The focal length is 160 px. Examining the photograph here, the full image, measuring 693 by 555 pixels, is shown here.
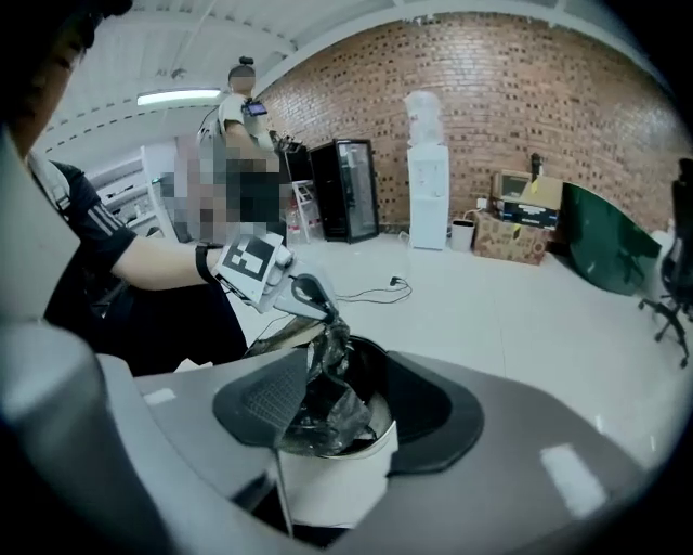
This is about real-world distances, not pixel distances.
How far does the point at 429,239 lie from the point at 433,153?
679 mm

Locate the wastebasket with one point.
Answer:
[335, 482]

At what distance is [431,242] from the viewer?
51.29 inches

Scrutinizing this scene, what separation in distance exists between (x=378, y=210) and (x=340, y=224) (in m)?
0.490

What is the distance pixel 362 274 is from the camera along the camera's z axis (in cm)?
116.3

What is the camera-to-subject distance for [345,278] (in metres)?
1.153

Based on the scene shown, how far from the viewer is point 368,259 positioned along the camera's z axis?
1.358 meters

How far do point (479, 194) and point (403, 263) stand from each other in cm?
104.8

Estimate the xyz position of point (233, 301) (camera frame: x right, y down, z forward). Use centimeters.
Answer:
(-86.0, 21.9, 107.3)

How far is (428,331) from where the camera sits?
66.1 cm

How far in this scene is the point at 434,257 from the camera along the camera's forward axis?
4.007 ft

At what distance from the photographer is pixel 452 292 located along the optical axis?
84.3 centimetres

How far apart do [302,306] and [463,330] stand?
72.9cm

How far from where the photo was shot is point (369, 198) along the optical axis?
166.4 centimetres

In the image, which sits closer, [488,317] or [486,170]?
[488,317]

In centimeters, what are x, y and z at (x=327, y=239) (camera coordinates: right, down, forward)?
(-24.5, -40.7, 194.1)

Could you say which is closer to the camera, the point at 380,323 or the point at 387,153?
the point at 380,323

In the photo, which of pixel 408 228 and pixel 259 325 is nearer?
pixel 259 325
